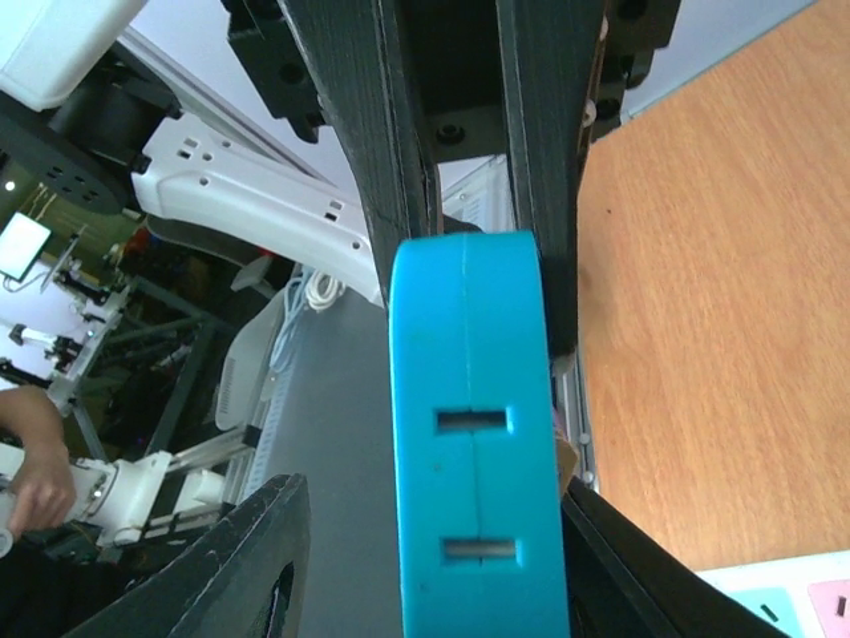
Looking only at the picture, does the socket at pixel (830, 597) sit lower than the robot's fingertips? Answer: Yes
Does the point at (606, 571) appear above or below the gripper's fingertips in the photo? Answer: Below
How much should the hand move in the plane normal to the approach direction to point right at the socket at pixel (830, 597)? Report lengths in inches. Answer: Right 7.0 inches and down 5.4 inches
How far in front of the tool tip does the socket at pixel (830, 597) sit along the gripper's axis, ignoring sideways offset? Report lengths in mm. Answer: 81 millimeters
